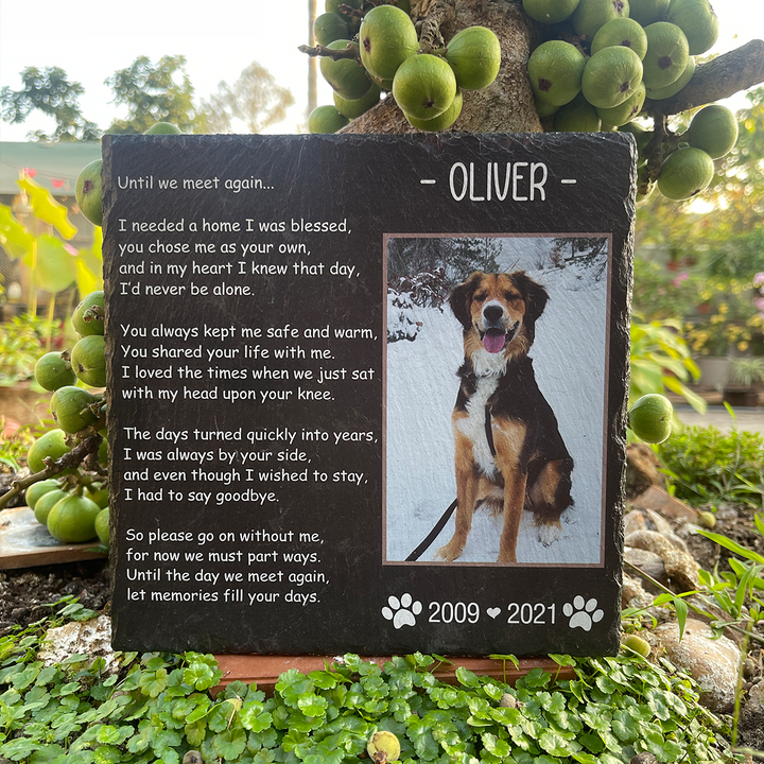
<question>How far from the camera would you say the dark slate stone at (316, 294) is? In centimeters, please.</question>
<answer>around 38.2 centimeters</answer>
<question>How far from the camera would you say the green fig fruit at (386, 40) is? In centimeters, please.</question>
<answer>around 35.8 centimeters</answer>
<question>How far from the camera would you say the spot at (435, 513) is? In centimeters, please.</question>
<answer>around 38.9 centimeters</answer>
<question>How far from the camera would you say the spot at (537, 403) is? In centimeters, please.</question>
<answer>around 38.6 centimeters</answer>
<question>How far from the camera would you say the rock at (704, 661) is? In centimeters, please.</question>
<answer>around 40.4 centimeters</answer>
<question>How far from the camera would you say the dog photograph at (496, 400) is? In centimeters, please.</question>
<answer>around 38.7 centimeters</answer>
